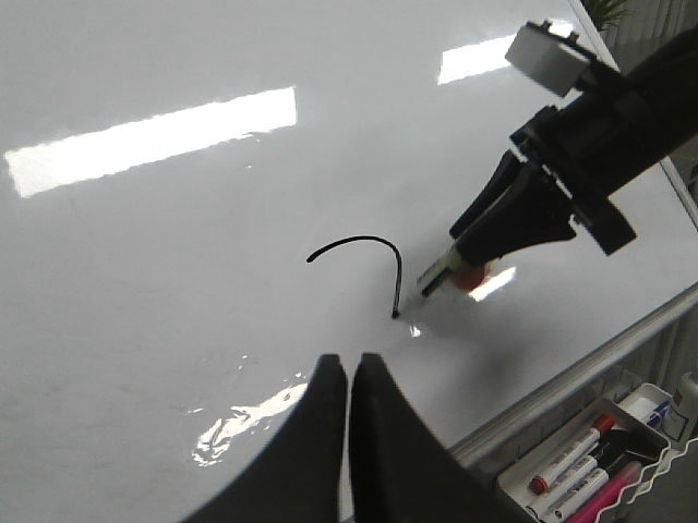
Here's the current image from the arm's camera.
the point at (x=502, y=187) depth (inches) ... 14.9
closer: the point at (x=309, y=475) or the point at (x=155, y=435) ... point at (x=309, y=475)
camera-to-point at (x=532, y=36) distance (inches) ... 12.0
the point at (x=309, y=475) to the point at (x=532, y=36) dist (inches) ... 11.7
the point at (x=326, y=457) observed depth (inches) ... 2.9
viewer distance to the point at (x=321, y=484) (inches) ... 2.7
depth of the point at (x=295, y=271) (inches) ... 14.9
